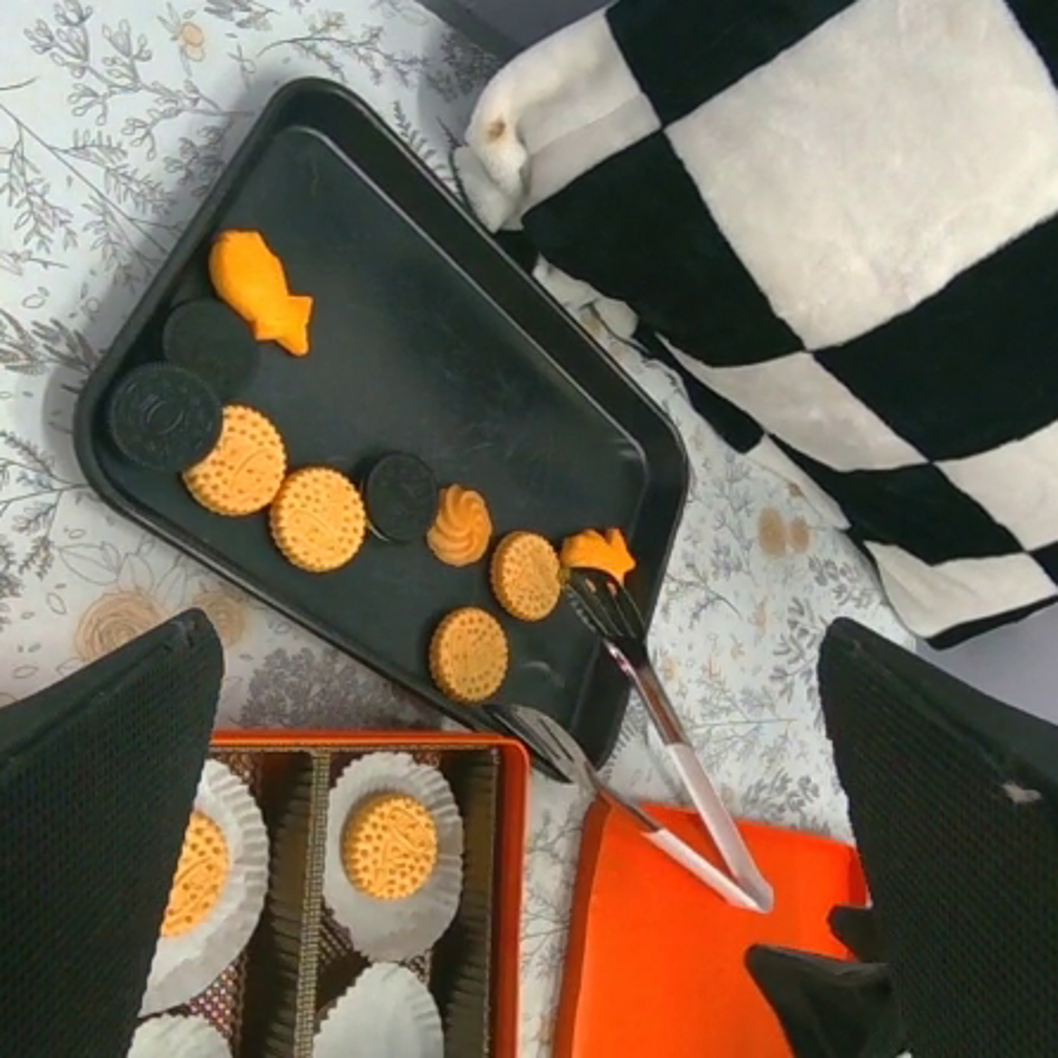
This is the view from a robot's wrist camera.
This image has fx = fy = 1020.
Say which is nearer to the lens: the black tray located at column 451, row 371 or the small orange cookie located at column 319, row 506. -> the small orange cookie
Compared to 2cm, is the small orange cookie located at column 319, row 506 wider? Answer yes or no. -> yes
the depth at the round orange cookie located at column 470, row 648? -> 52.7cm
